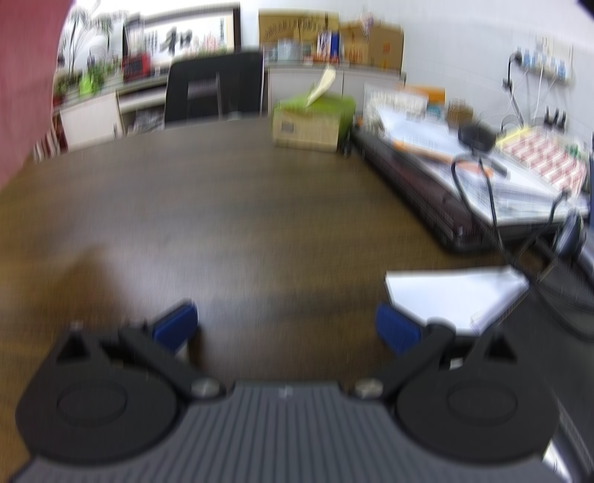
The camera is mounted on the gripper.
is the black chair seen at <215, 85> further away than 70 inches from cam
No.
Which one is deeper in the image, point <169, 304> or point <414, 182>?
Point <414, 182>.
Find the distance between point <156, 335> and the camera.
3.5 inches.
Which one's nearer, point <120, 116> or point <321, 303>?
Point <321, 303>.
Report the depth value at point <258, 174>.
11.2 inches.
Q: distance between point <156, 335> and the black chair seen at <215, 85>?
41.0 inches.
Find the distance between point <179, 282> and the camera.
6.6 inches.
